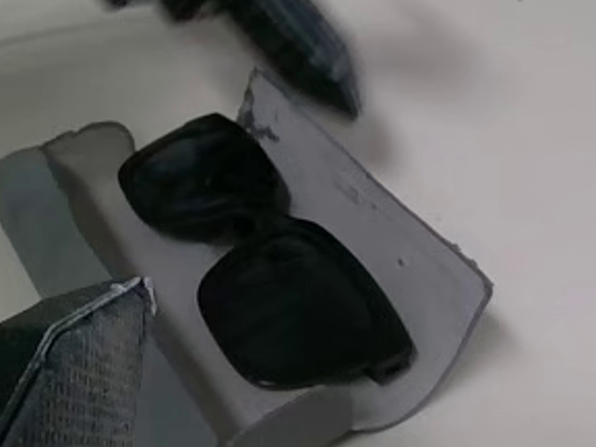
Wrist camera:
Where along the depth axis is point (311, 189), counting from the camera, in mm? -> It's 310 mm away.
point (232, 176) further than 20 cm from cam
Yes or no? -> yes
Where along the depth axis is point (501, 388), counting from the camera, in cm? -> Around 26.6 cm.
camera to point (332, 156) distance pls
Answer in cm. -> About 30.8 cm from the camera.
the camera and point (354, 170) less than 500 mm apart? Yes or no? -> yes
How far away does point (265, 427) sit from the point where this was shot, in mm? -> Point (265, 427) sits about 223 mm away.
